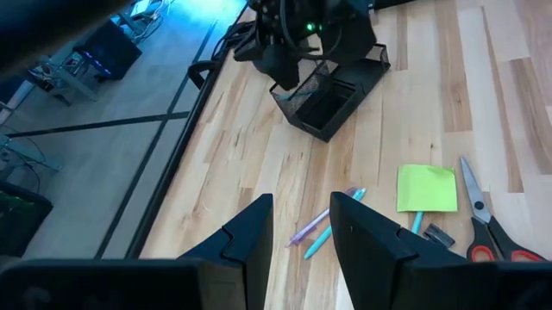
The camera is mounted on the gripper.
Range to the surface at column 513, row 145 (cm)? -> 38.5 centimeters
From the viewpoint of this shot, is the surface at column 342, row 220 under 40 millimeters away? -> No
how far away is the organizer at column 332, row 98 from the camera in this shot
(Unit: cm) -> 54.9 centimeters
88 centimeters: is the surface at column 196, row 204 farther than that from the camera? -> No
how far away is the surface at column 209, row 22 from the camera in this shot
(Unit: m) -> 3.110 meters
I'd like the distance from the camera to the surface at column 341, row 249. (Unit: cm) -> 9.3 centimeters
